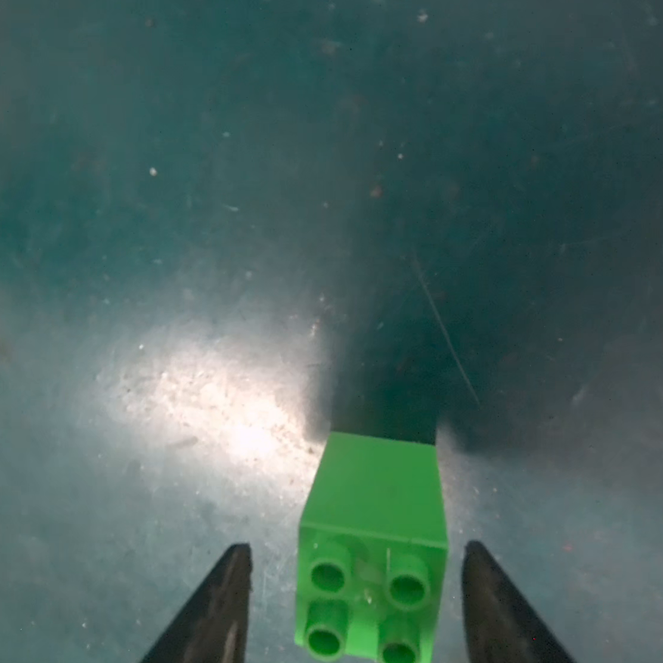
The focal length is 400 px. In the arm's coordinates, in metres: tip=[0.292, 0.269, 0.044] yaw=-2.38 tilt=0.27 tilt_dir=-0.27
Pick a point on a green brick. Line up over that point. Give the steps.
Green brick: pixel (372, 485)
Spot straight below the gripper: (347, 569)
Offset right in the picture: about 0.006 m
Offset up in the picture: about 0.018 m
Picture right, in the arm's axes = (cos(yaw), sin(yaw)) = (cos(-2.38), sin(-2.38)) = (-0.724, -0.690)
Picture up, in the arm's axes = (-sin(yaw), cos(yaw)) = (0.690, -0.724)
Move = offset right * picture right + offset up * picture up = 0.006 * (-0.724, -0.690) + 0.018 * (0.690, -0.724) = (0.008, -0.017) m
Target = tip + move = (0.292, 0.269) + (0.008, -0.017) = (0.300, 0.252) m
Distance to move = sqrt(0.008^2 + (-0.017)^2) = 0.019 m
Lined up already (within 0.02 m)? 0.019 < 0.02, so yes
